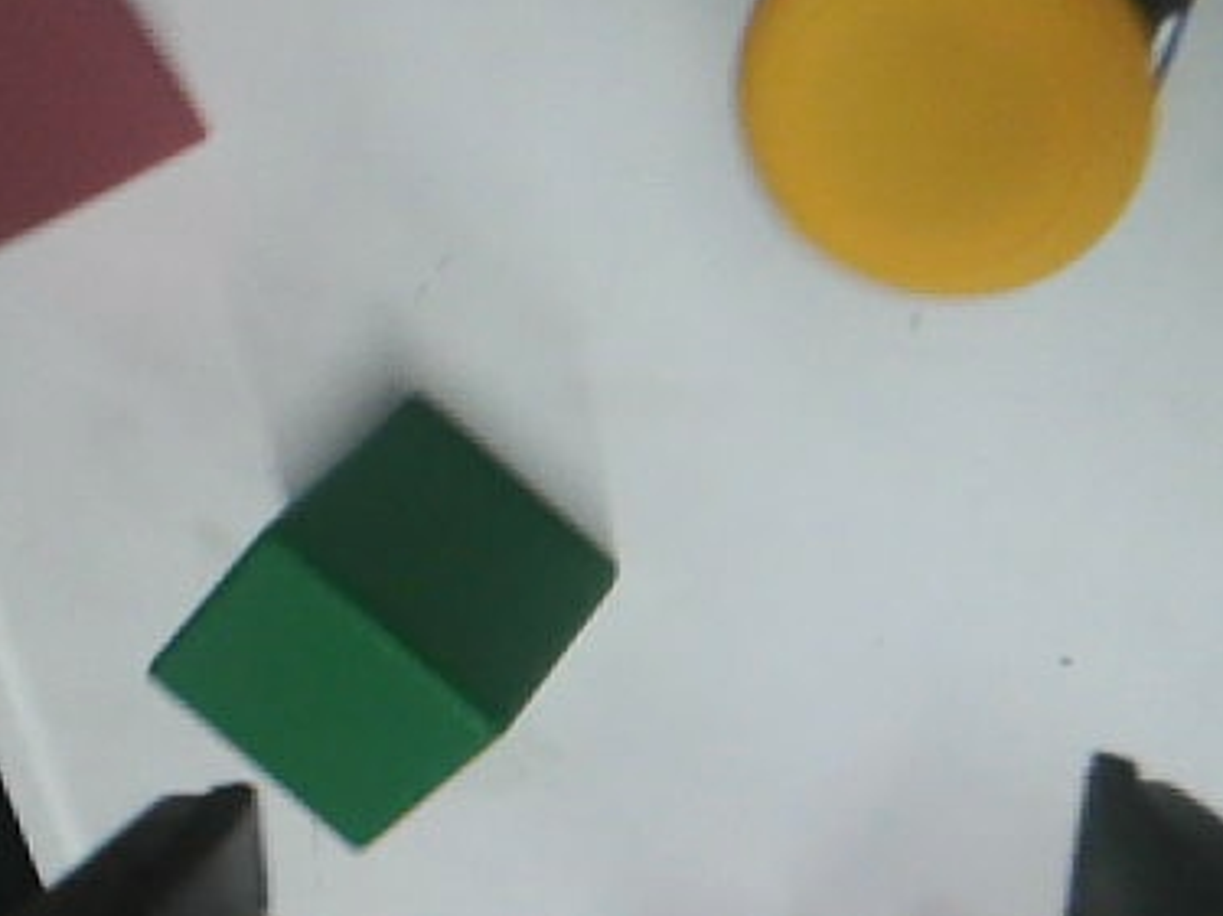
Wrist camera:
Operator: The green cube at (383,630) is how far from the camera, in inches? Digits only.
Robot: 9.5
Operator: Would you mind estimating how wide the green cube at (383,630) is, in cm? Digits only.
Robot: 6.3
